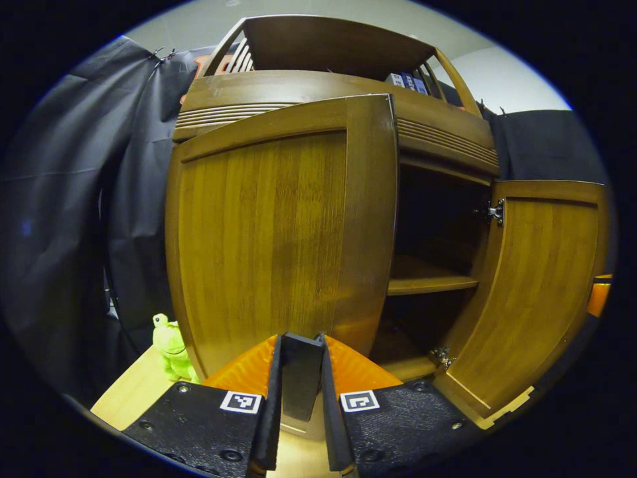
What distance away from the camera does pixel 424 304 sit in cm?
50.8

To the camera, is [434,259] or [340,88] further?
[434,259]

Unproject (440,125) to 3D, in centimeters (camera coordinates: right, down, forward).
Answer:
(19.0, -19.2, 24.0)

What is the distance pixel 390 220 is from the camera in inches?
4.84

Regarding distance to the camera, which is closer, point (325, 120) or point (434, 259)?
point (325, 120)

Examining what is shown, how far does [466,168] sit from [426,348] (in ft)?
1.575

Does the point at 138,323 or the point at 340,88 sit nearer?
the point at 340,88

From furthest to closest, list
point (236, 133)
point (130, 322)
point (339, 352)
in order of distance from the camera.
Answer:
point (130, 322) > point (236, 133) > point (339, 352)

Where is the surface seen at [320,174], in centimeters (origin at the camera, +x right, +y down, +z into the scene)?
(0.2, -5.0, 13.9)

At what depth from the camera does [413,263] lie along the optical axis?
1.526 feet

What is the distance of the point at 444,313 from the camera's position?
1.350 feet

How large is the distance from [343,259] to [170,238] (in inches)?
8.80

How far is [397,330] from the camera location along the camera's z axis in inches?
23.07

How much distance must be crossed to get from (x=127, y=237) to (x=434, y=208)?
86.4cm

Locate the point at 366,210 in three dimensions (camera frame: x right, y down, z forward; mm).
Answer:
(30, -20, 128)

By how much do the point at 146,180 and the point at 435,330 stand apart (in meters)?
0.925

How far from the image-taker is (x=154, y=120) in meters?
0.438

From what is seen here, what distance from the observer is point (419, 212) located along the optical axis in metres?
0.559

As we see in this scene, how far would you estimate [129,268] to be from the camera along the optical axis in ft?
1.471

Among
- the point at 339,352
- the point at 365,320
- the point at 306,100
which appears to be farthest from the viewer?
the point at 306,100

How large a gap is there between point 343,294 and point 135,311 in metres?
0.744

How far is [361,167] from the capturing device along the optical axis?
0.125m

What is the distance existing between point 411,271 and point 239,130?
1.259ft
